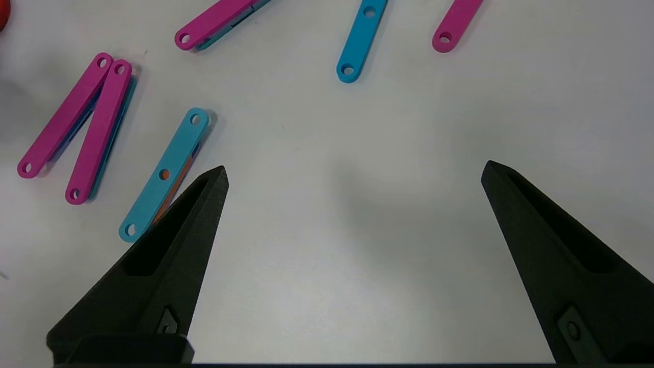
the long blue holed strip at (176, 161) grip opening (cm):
2
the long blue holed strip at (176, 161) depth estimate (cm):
26
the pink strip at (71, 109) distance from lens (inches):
11
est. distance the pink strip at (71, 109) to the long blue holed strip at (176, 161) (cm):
11
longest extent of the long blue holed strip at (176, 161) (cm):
12
